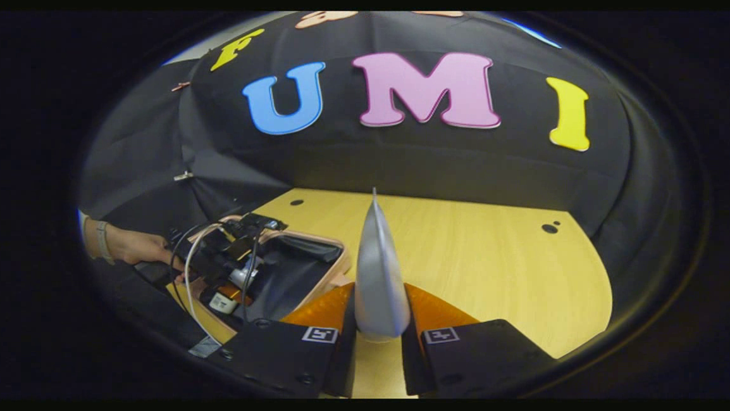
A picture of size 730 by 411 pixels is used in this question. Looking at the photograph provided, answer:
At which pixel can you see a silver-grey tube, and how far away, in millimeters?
(378, 275), 102 millimeters

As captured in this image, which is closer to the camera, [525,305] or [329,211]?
[525,305]

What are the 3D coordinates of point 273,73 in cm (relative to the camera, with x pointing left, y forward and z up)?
(32.9, 50.4, 52.4)

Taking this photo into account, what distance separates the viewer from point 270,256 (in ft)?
1.362

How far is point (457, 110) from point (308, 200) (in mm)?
622

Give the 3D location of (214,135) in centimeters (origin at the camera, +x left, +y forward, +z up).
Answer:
(73.5, 71.0, 38.8)

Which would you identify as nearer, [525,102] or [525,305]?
[525,305]

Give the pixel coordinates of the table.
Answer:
(489, 268)

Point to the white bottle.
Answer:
(244,277)

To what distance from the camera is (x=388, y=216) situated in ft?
1.942

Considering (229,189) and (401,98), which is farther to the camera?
(229,189)

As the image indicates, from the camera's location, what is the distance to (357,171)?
0.687 m

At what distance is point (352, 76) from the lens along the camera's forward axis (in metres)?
0.494

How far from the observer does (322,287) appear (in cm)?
26.5

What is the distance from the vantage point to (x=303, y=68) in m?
0.491

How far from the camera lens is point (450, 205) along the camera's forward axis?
2.006 feet

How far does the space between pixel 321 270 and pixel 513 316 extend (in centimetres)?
37.9

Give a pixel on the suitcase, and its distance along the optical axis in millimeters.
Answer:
(305, 268), 381 millimeters

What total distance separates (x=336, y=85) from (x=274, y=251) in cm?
57.1

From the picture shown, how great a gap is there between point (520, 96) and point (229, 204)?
1.130m

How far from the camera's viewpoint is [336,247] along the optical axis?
0.375 metres
